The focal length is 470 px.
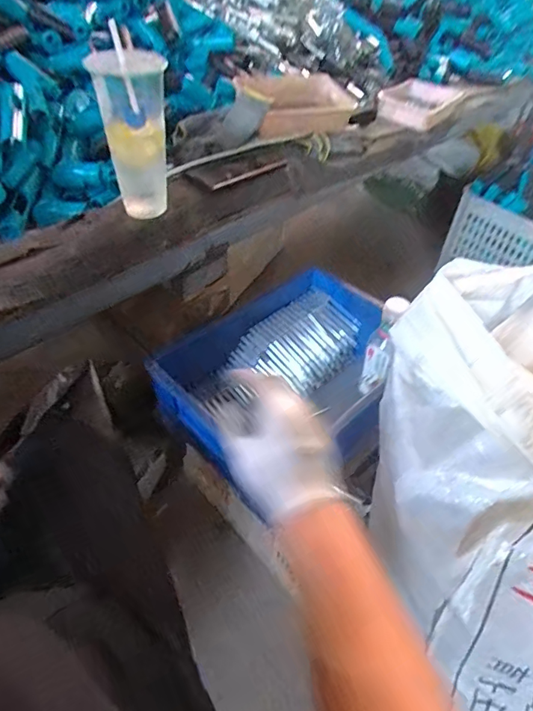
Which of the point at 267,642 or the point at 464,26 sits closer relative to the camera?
the point at 267,642

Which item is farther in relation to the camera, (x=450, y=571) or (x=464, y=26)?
(x=464, y=26)

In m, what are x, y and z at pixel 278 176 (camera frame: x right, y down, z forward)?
(0.019, -0.290, 0.763)

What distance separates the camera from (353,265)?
2.12 meters

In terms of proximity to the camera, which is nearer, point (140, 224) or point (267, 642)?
point (140, 224)

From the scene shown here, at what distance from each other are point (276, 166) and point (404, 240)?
1437 millimetres

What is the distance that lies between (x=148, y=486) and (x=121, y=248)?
580mm

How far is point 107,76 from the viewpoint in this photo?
538 millimetres

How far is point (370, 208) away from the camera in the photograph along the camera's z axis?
1889mm

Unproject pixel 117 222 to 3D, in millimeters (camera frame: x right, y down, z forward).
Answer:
(-199, -177, 629)

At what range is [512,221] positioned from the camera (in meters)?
1.45

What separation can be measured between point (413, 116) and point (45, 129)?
0.78 meters

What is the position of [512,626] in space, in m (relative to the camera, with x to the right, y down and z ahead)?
(0.206, 0.226, 0.393)

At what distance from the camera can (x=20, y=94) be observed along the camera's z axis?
63.9 cm

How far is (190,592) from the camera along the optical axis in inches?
36.93

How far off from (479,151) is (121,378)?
61.28 inches

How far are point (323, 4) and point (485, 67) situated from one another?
53.1 centimetres

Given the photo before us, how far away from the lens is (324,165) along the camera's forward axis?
2.849 ft

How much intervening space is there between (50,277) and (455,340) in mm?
457

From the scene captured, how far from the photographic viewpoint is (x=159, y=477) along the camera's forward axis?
1015 mm

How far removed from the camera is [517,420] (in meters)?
0.39

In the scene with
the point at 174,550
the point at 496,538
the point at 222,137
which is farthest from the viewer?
the point at 174,550

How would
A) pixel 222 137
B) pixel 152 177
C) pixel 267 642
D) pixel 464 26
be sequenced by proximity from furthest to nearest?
pixel 464 26, pixel 267 642, pixel 222 137, pixel 152 177
